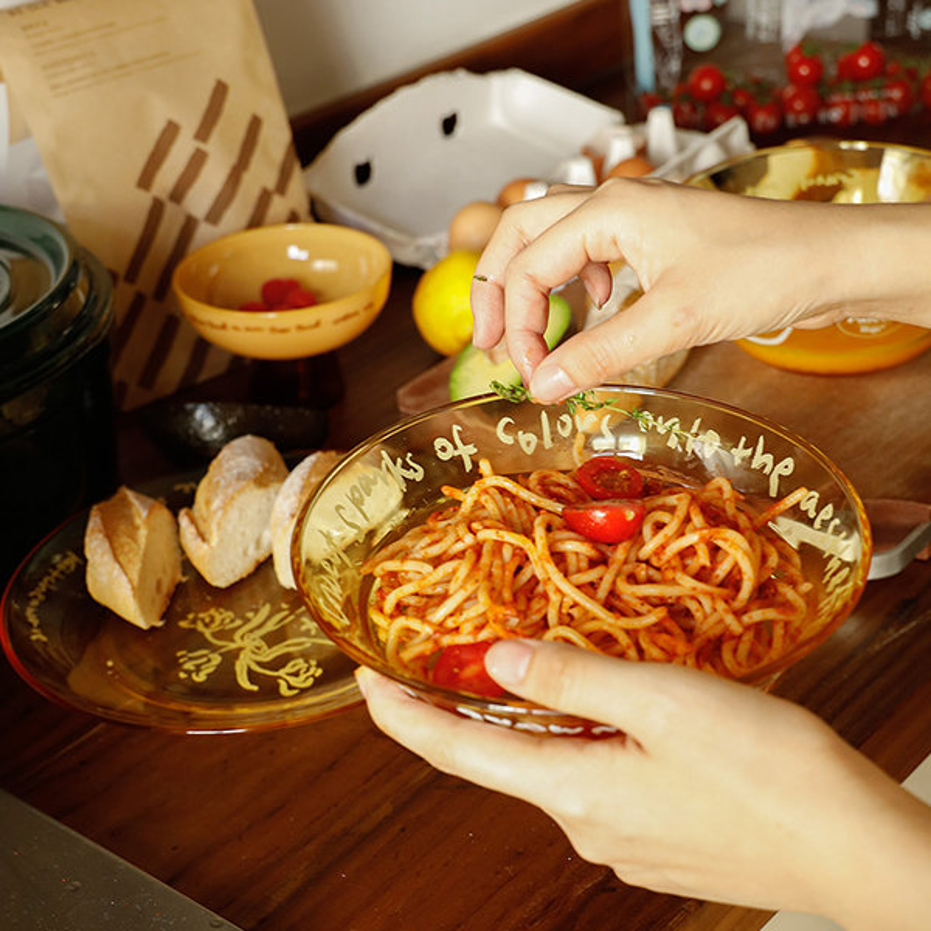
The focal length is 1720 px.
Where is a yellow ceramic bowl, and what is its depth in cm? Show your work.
Position in the image: (284, 256)
Opposite edges: (179, 298), (390, 278)
Span in pixels = √((390 - 179)² + (298 - 278)²) = 212 px
Physical span ≈ 10.8 cm
Distance from the camera = focal length · physical span / span in pixels = 1720 · 10.8 / 212 = 87.6 cm
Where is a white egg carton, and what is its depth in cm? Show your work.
Position in the image: (481, 152)
Opposite edges: (304, 180), (742, 121)
Span in pixels = √((742 - 304)² + (180 - 121)²) = 442 px
Physical span ≈ 27.2 cm
Distance from the camera = focal length · physical span / span in pixels = 1720 · 27.2 / 442 = 105.8 cm
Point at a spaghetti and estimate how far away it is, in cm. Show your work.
Position in the image: (587, 582)
Opposite edges: (363, 570), (804, 579)
Span in pixels = √((804 - 363)² + (579 - 570)²) = 441 px
Physical span ≈ 16.5 cm
Distance from the camera = focal length · physical span / span in pixels = 1720 · 16.5 / 441 = 64.4 cm
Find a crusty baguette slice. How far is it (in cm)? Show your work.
Position in the image: (233, 511)
Opposite edges: (210, 582), (258, 436)
Span in pixels = √((258 - 210)² + (582 - 436)²) = 154 px
Physical span ≈ 6.7 cm
Distance from the camera = focal length · physical span / span in pixels = 1720 · 6.7 / 154 = 74.8 cm
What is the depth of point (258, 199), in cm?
92.0
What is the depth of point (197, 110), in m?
0.878
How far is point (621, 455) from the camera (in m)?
0.706
